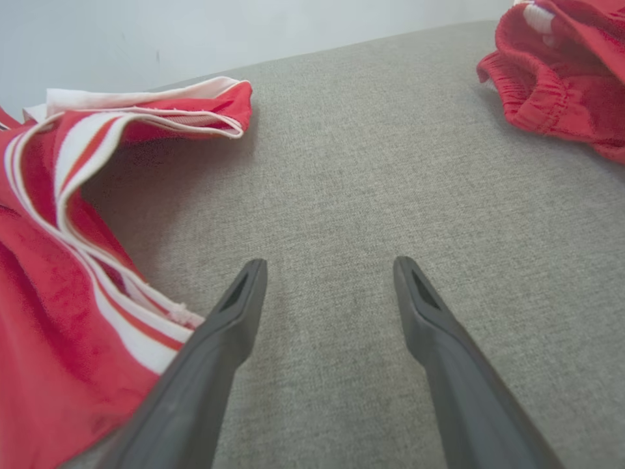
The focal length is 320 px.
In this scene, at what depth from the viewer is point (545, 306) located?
10.3 centimetres

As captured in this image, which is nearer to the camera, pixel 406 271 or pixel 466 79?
pixel 406 271

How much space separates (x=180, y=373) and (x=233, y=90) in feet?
0.64

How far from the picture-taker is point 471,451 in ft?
0.18

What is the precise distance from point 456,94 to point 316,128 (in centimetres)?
9.8

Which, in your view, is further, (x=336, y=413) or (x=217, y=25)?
(x=217, y=25)

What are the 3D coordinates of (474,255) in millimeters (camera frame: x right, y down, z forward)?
(65, 8, 122)

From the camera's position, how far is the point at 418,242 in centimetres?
13.1

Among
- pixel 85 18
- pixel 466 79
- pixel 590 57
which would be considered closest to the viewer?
pixel 590 57

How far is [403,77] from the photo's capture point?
24.4cm

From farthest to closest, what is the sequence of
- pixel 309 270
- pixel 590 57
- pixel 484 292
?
pixel 590 57 → pixel 309 270 → pixel 484 292

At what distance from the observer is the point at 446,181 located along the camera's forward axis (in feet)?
0.50

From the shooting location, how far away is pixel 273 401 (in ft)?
0.33

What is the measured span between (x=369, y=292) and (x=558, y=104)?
0.13m

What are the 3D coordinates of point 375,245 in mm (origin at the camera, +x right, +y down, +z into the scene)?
(27, 5, 134)

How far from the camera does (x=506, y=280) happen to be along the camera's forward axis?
0.11m

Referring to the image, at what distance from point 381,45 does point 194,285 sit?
0.992ft

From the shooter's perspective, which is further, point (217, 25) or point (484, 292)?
point (217, 25)

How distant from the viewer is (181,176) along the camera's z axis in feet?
0.62

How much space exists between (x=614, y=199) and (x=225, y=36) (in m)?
0.53

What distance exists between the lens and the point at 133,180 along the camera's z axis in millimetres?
194

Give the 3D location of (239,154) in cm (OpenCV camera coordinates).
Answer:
(-4.3, -4.7, 19.7)

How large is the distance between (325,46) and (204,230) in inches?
18.57
